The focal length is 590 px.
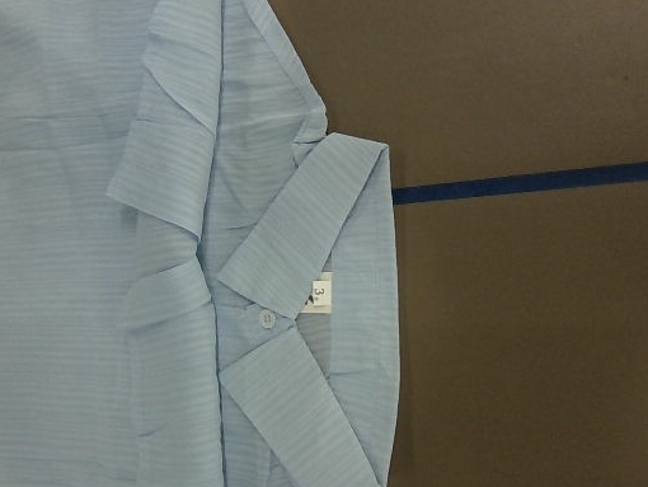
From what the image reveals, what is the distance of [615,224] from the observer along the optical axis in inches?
12.29

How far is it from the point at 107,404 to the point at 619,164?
35.7cm

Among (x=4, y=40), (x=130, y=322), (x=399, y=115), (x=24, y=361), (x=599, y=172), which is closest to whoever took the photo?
(x=599, y=172)

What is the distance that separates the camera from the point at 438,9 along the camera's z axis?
349mm

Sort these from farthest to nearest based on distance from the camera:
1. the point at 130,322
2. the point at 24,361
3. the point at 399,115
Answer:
the point at 24,361, the point at 130,322, the point at 399,115

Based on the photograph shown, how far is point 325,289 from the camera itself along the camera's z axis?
14.22 inches

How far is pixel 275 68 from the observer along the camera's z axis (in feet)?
1.257

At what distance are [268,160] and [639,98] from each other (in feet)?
0.708

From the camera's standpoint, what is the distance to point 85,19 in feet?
1.441

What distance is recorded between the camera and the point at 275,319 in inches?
14.60

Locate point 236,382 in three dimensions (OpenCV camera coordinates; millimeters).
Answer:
(-56, 88, 376)

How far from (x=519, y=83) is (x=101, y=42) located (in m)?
0.299

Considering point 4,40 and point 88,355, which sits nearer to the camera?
point 88,355

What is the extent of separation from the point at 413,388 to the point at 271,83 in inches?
8.32

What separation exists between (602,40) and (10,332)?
44.2 centimetres

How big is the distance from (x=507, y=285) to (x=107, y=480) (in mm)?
294

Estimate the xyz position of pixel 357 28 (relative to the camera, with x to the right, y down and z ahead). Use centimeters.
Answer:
(2.1, -13.5, 36.6)

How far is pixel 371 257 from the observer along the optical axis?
353mm

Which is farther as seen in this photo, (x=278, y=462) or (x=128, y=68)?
(x=128, y=68)

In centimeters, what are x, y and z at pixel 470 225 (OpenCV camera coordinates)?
(8.4, -1.0, 33.6)

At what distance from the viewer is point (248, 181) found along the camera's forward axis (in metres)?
0.383

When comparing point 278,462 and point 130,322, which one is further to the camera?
point 130,322

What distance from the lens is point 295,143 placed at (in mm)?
372
